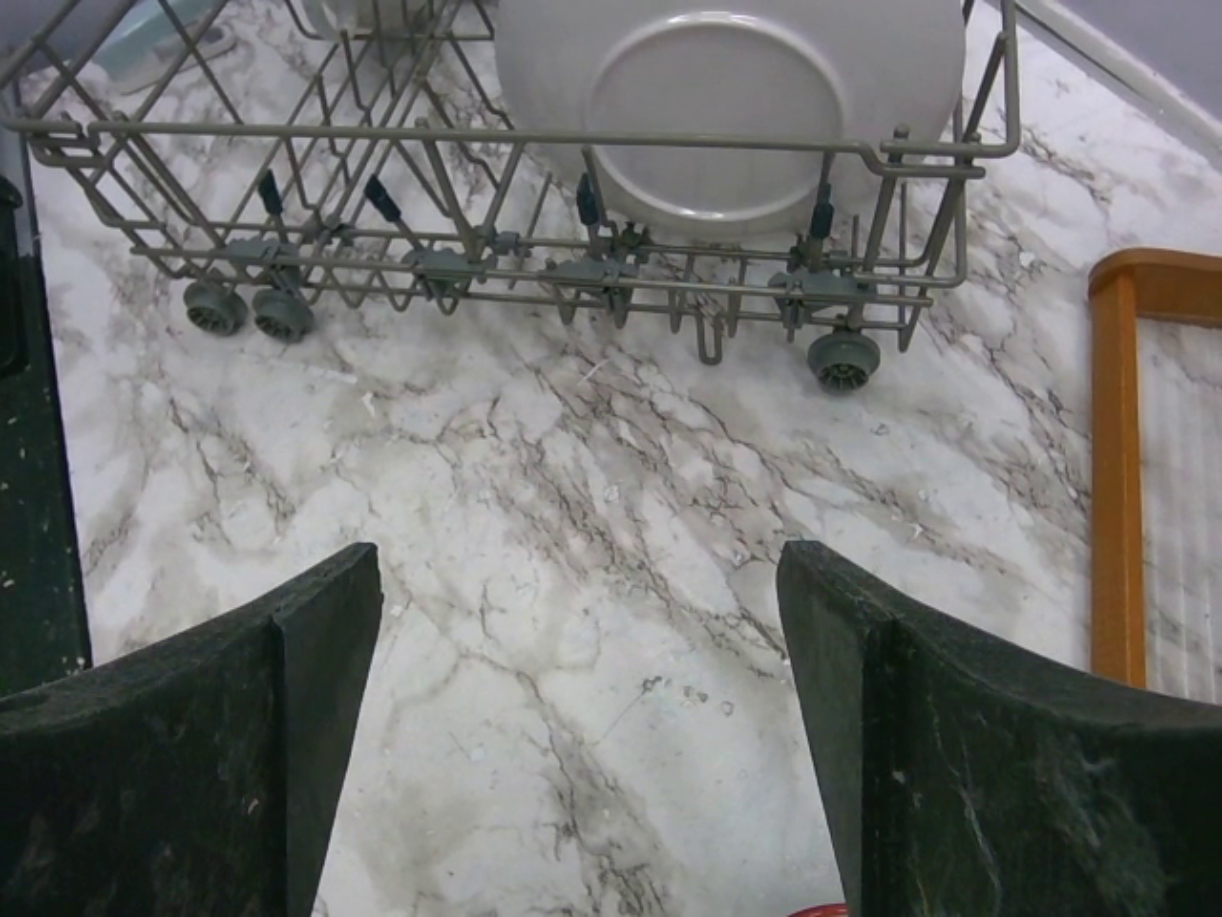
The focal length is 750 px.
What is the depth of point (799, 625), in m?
0.135
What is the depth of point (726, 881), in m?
0.304
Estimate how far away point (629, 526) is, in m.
0.383
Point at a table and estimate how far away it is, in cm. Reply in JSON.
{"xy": [573, 459], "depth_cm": 40.5}
